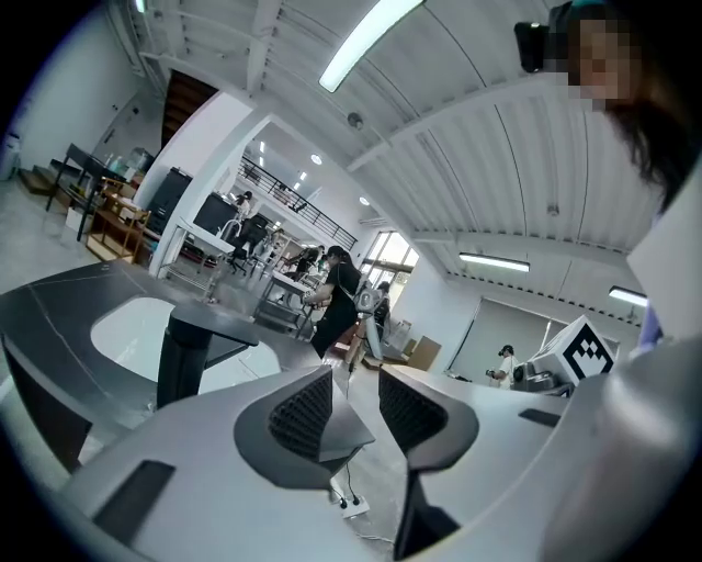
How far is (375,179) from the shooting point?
2.503m

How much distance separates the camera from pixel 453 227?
253.7 cm

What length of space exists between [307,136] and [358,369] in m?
3.651

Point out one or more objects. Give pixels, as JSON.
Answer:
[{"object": "squeegee", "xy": [183, 351]}]

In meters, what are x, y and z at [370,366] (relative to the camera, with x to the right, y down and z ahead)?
(0.307, 1.478, 2.739)

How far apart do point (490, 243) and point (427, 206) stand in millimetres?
1150

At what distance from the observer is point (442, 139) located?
1.291 metres

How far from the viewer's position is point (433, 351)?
369.9cm

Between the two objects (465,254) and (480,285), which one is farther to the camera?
(480,285)

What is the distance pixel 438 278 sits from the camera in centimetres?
451.9

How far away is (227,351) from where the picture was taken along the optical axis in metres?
0.195

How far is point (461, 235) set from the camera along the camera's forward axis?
8.144 feet

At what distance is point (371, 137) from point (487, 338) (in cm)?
451.0

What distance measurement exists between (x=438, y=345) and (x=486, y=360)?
3.937ft

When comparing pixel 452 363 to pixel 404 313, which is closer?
pixel 452 363

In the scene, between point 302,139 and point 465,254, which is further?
point 465,254

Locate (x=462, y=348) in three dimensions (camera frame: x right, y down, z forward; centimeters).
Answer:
(263.5, 159.2, 341.9)

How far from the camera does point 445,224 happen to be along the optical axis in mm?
2568
